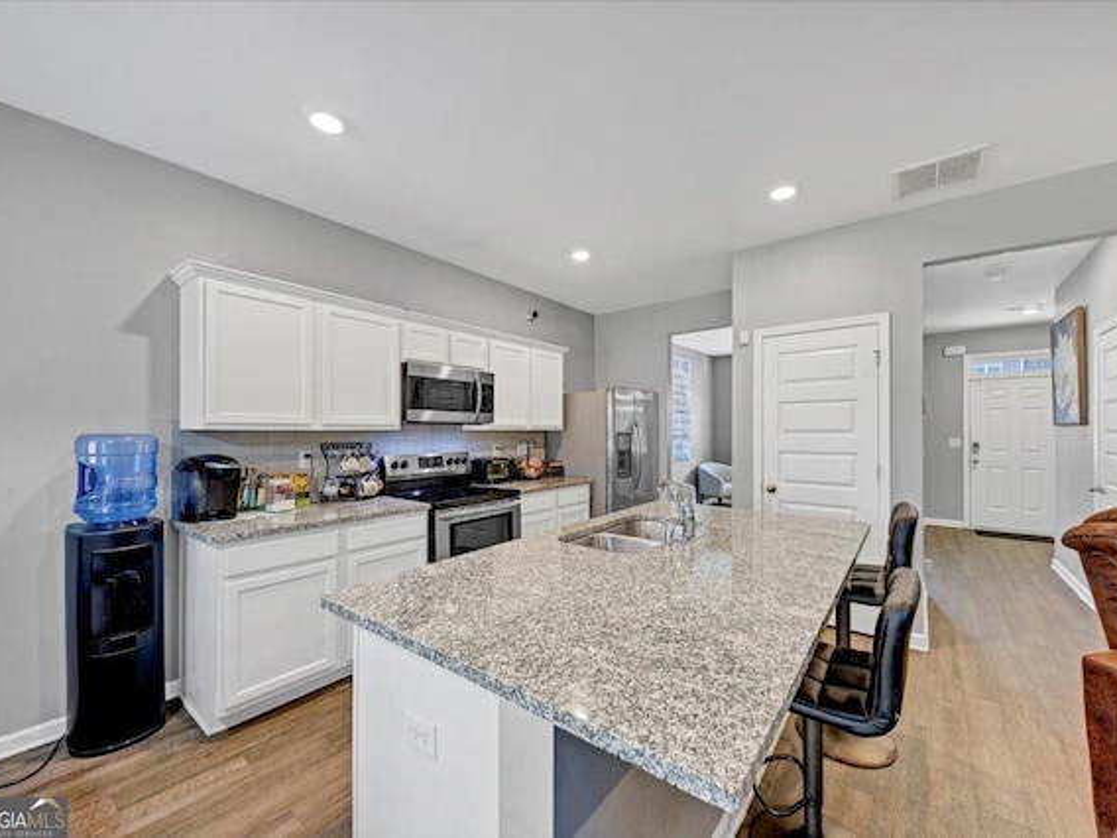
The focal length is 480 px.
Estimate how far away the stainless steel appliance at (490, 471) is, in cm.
410.2
